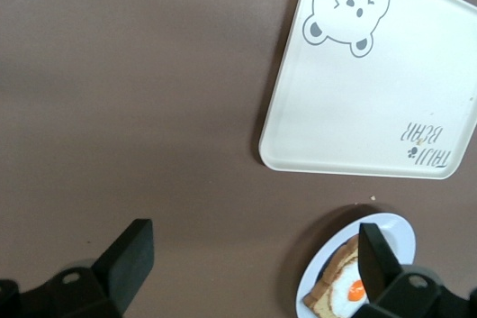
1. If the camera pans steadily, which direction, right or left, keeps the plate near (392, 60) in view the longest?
Right
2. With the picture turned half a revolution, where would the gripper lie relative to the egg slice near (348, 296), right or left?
Right
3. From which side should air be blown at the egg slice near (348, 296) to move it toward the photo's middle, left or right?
Right
